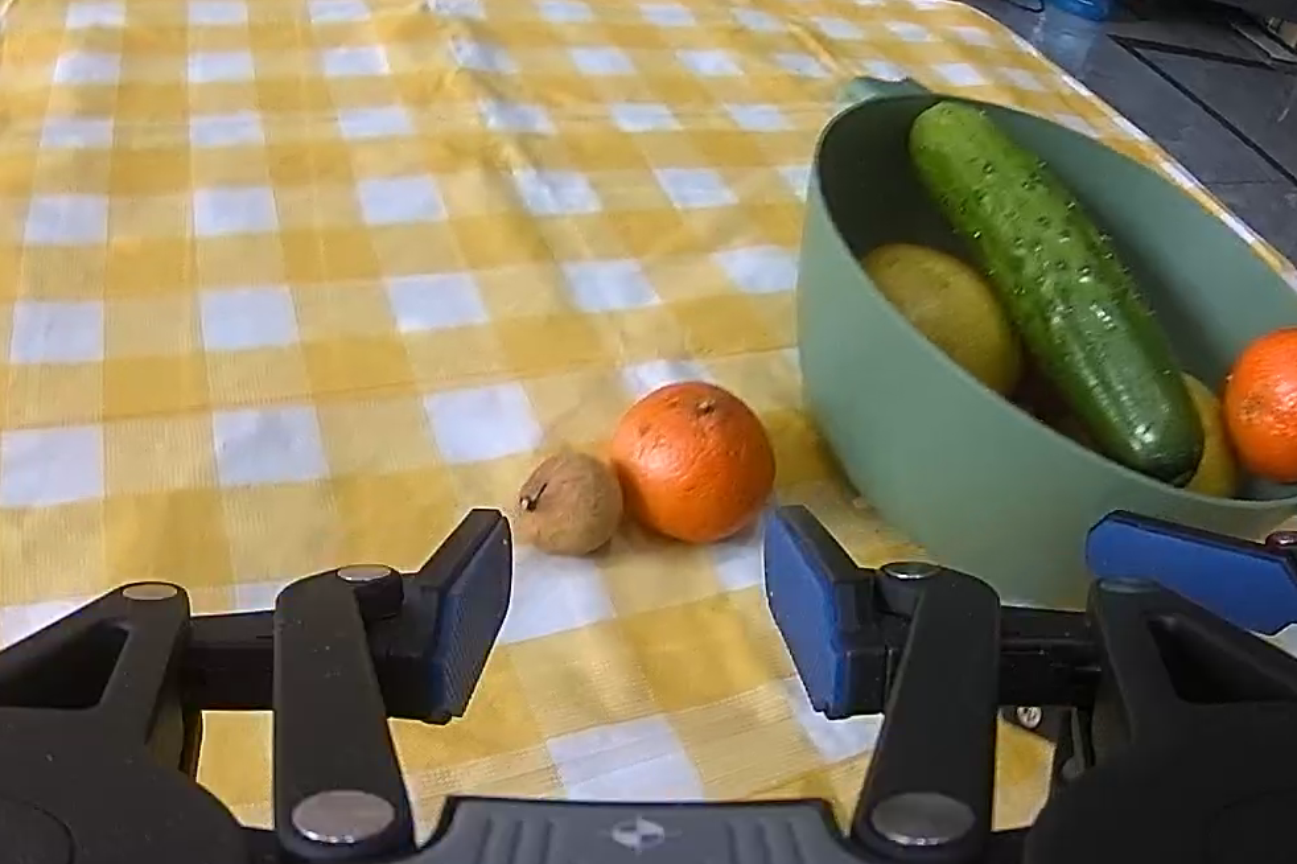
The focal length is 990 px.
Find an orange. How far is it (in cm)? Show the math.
Location: (694, 460)
Edges: (670, 384), (717, 540)
Size in the image = √((717 − 670)² + (540 − 384)²) = 163 px
Real size ≈ 4.3 cm
Distance from the camera = focal length × real size ÷ size in the image = 990 × 4.3 ÷ 163 = 26.1 cm
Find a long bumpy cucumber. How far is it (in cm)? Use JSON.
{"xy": [1067, 292], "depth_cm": 26.0}
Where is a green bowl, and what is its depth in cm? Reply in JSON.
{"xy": [958, 465], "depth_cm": 23.2}
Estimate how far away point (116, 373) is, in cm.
26.1
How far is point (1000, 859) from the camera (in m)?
0.06
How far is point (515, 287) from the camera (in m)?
0.34
